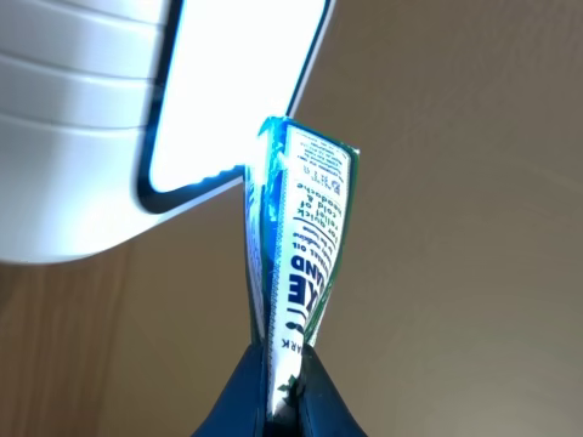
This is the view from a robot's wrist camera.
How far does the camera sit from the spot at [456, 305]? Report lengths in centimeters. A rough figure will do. 29 cm
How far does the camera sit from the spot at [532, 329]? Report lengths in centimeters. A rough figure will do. 29 cm
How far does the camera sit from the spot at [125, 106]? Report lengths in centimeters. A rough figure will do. 8 cm
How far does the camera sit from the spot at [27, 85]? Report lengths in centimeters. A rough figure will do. 6 cm
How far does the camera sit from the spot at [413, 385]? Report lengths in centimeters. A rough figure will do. 33 cm
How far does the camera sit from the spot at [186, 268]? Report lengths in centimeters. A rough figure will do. 31 cm
